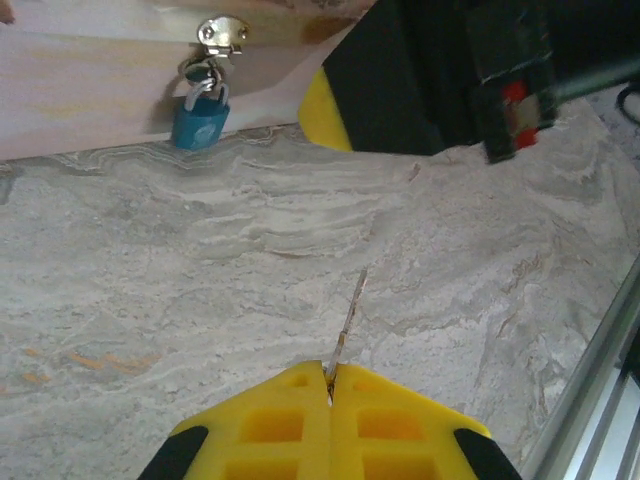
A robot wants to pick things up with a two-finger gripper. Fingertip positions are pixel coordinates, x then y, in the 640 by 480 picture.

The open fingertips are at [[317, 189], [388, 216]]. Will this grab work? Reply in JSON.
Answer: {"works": false, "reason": "misses"}

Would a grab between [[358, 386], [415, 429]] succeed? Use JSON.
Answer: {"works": false, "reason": "misses"}

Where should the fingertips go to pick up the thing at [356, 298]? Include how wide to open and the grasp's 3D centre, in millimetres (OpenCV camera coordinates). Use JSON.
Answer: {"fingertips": [[312, 348], [351, 372]], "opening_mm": 25, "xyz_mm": [4, 61, 200]}

